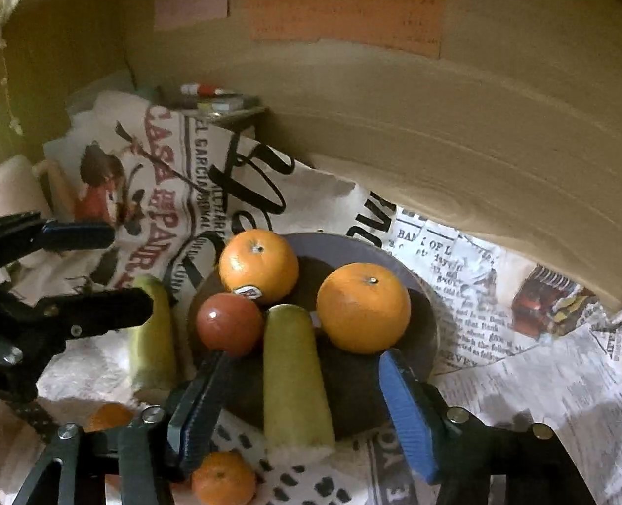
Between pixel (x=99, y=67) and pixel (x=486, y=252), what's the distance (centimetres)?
I'd say 58.8 cm.

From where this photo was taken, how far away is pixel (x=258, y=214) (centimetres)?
Roughly 32.0 cm.

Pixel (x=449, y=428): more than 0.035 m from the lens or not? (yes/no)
yes

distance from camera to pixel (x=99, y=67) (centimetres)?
About 32.5 cm.

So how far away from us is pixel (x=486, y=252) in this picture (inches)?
The depth is 11.2 in.

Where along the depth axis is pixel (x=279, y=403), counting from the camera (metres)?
I'd say 0.146 m.

